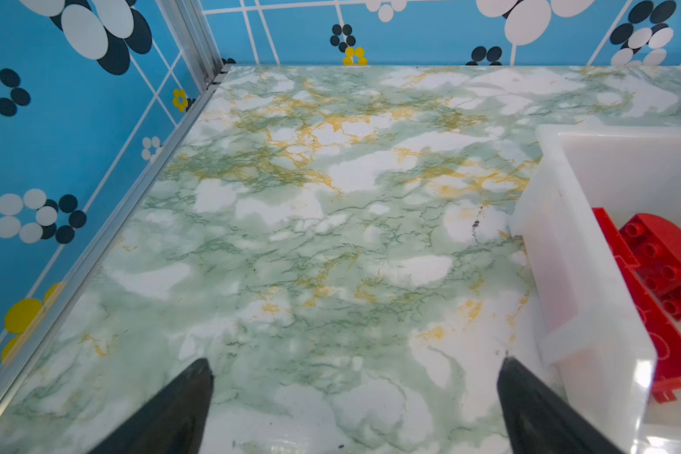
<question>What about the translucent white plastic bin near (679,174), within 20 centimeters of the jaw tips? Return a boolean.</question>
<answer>False</answer>
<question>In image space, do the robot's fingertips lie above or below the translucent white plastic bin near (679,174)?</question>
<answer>Below</answer>
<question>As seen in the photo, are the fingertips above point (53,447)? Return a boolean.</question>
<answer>True</answer>
